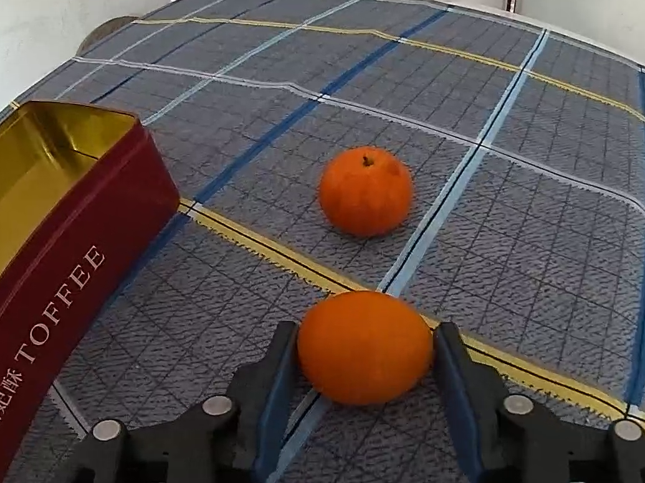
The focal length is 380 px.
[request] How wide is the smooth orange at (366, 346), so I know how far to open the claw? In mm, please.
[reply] Around 38 mm.
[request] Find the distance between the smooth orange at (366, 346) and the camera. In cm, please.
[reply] Around 9.7 cm.
